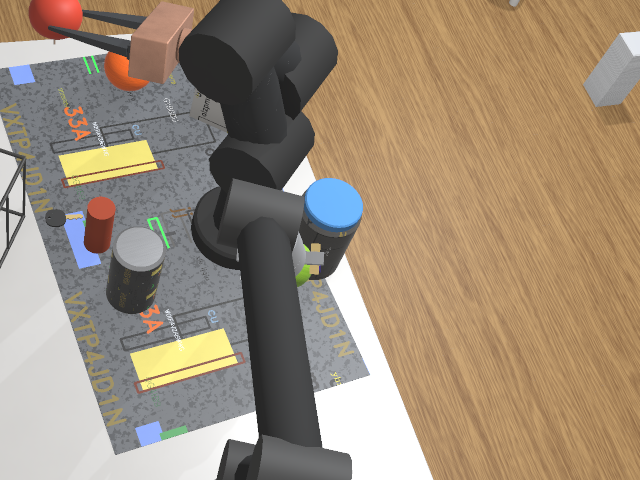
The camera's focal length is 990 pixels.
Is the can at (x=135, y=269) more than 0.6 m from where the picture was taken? Yes.
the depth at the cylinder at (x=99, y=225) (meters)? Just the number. 1.30
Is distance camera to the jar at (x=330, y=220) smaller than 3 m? Yes.
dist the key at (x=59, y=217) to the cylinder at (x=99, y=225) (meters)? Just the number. 0.10
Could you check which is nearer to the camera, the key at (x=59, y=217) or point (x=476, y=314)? key at (x=59, y=217)
